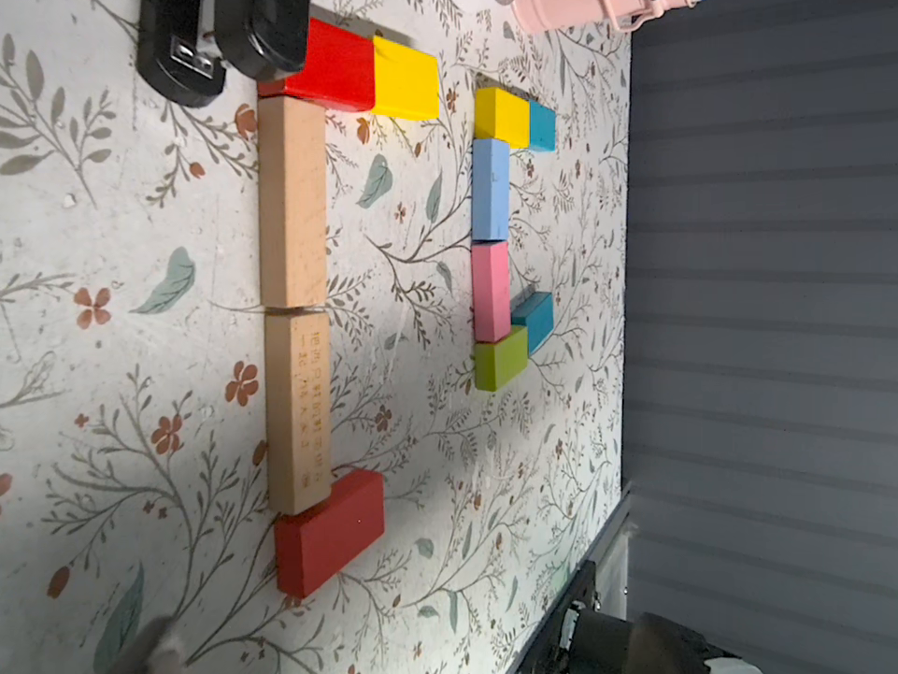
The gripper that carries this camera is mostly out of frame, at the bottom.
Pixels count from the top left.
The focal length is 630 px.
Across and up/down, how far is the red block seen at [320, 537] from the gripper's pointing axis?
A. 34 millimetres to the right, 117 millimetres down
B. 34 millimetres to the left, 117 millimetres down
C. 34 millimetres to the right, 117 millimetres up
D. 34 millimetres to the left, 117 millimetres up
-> B. 34 millimetres to the left, 117 millimetres down
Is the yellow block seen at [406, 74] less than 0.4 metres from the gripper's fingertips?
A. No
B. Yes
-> B. Yes
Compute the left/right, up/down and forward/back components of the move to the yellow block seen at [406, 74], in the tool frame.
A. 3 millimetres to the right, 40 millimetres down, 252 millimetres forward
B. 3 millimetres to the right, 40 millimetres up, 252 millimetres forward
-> B. 3 millimetres to the right, 40 millimetres up, 252 millimetres forward
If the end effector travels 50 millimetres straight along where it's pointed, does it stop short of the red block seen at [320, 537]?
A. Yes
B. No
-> A. Yes
